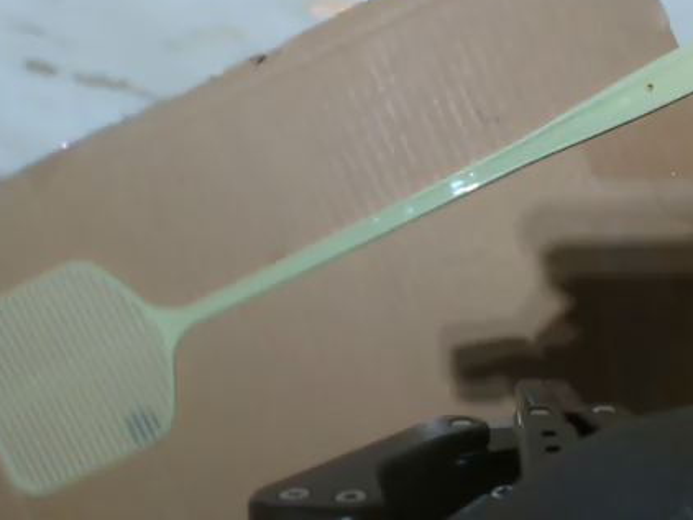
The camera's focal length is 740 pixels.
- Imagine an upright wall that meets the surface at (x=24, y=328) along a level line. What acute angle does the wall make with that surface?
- Approx. 88°.
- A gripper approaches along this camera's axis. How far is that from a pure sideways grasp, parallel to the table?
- Approx. 77°.
